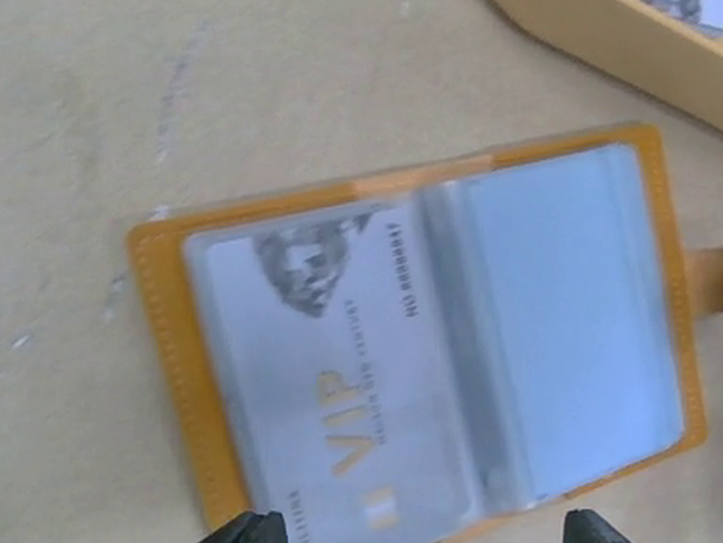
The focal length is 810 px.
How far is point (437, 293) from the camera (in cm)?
21.5
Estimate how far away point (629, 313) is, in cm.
24.3
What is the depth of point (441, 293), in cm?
21.6
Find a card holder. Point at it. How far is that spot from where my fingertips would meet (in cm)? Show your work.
Where the fingertips would meet: at (421, 529), depth ≈ 14.8 cm
Card holder: at (420, 319), depth ≈ 21.4 cm
Ahead = object depth - fingertip depth = 21.4 - 14.8 = 6.6 cm
Right of the fingertips ≈ -0.4 cm
Down from the fingertips ≈ -4.4 cm
Total distance = √(ahead² + right² + down²) = √(6.6² + (-0.4)² + (-4.4)²) = 7.9 cm
